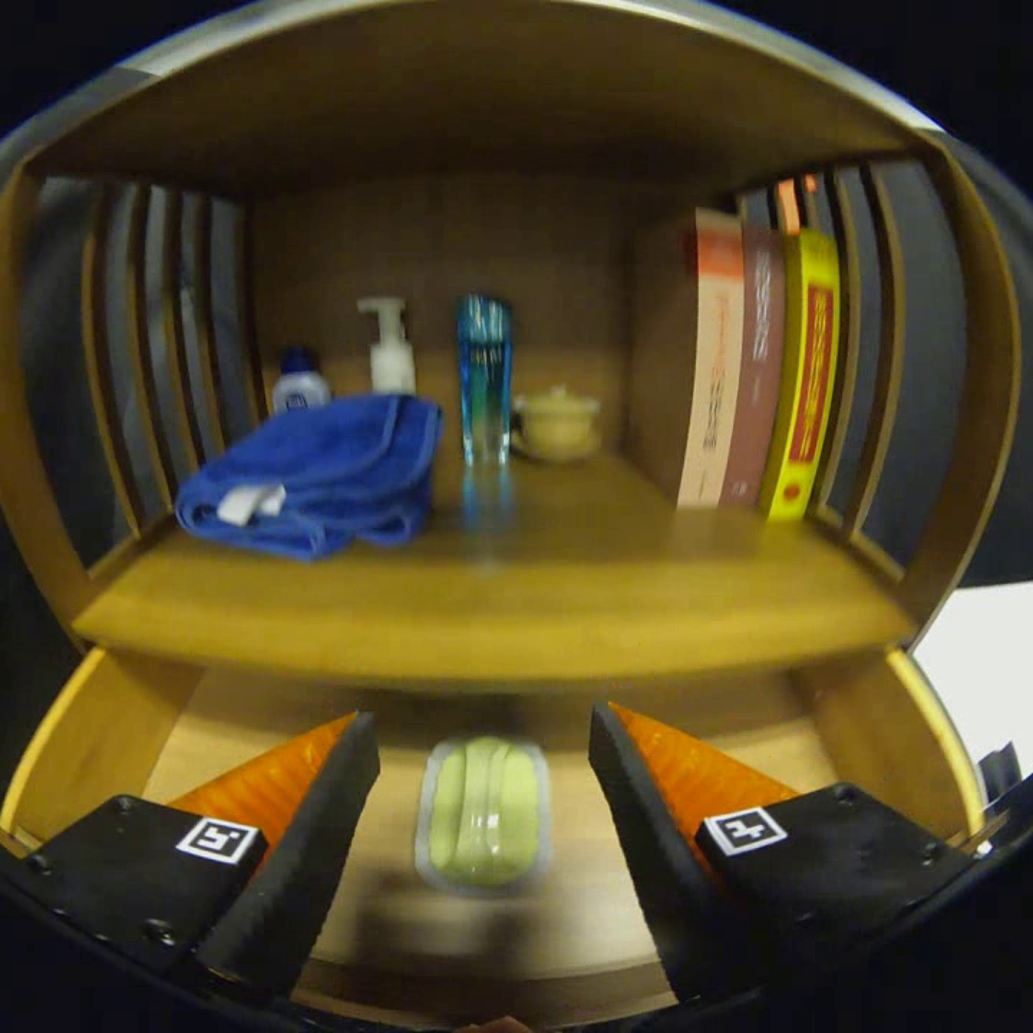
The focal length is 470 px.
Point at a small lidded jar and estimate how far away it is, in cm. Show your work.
Position in the image: (557, 422)
Opposite edges: (523, 431), (599, 416)
Size in pixels = √((599 - 523)² + (431 - 416)²) = 77 px
Physical size ≈ 7.6 cm
Distance from the camera = focal length · physical size / size in pixels = 470 · 7.6 / 77 = 46.4 cm
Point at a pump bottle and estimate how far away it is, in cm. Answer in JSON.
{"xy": [389, 349], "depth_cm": 43.7}
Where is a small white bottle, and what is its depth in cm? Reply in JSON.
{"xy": [300, 385], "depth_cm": 44.8}
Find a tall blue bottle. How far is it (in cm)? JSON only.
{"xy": [484, 376], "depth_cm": 43.4}
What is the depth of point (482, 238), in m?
0.400
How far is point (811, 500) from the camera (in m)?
0.335
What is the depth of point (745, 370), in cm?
30.6
